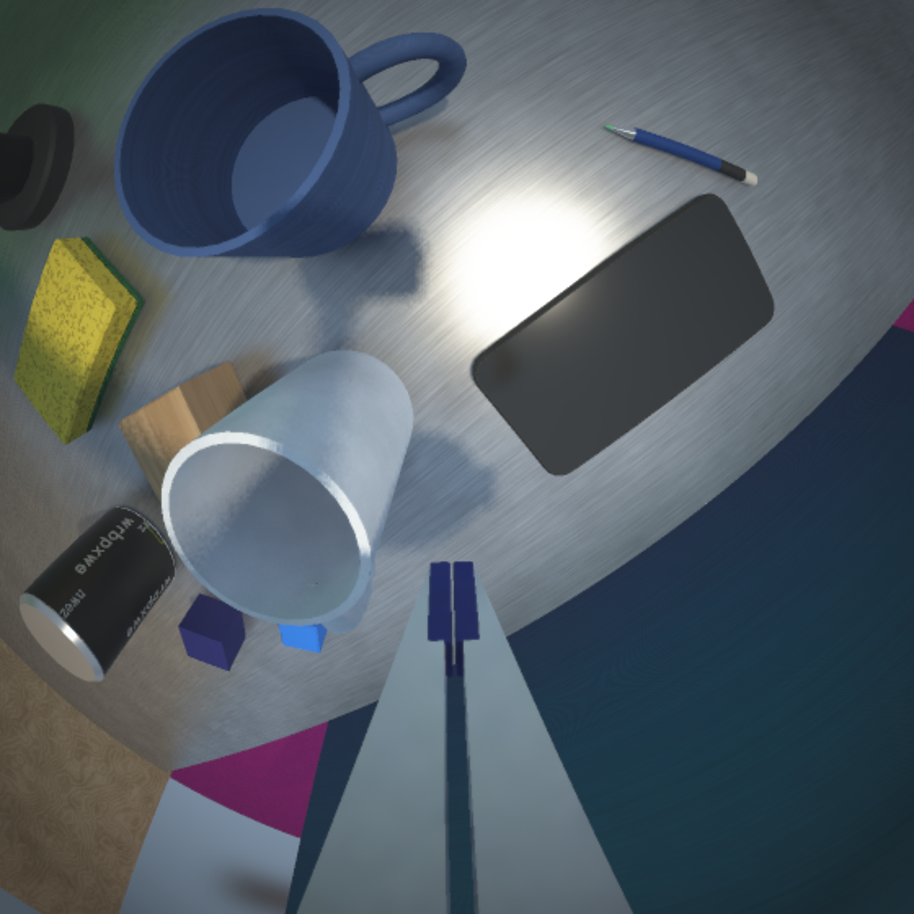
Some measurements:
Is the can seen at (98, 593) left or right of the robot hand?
Left.
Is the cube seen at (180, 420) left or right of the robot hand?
Left.
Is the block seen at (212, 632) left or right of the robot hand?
Left.
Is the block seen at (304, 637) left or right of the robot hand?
Left.
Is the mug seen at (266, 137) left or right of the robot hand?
Left.
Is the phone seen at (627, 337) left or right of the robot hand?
Right.
